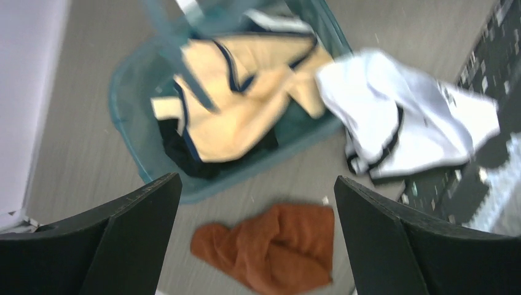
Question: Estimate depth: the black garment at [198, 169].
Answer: Looks like 40.2 cm.

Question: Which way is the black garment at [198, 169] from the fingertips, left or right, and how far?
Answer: 9.1 cm left, roughly.

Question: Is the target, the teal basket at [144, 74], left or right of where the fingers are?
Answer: Going by the photo, left.

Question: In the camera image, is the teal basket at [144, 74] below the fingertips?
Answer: No.

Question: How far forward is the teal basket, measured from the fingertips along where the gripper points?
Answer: 29.6 cm.

